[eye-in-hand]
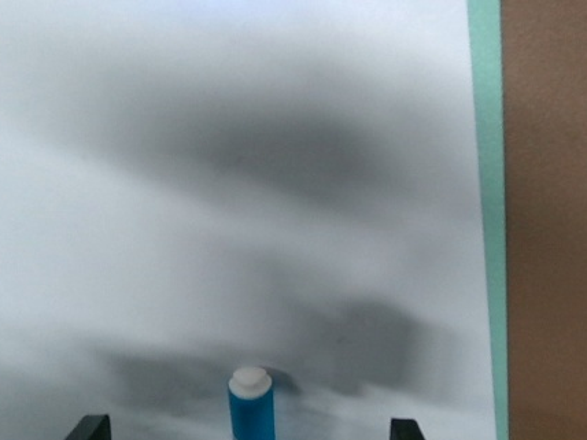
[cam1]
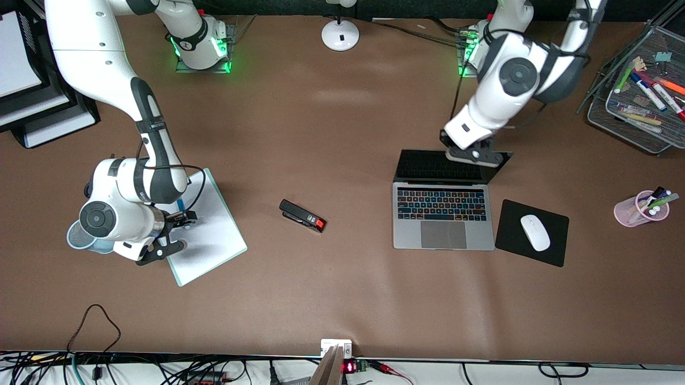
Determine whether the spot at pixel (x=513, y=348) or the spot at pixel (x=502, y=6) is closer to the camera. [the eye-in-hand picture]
spot at pixel (x=502, y=6)
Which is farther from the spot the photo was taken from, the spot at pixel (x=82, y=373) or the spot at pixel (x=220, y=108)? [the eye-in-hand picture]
spot at pixel (x=82, y=373)
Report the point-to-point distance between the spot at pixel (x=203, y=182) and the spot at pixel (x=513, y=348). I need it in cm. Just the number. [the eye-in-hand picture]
12.3
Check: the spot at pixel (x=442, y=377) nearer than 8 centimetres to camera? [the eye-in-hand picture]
no
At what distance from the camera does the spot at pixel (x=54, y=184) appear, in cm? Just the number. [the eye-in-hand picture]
17.5
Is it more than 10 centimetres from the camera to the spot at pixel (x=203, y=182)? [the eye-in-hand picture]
yes
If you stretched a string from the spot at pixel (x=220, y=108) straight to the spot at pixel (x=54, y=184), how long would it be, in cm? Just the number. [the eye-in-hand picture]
6.1
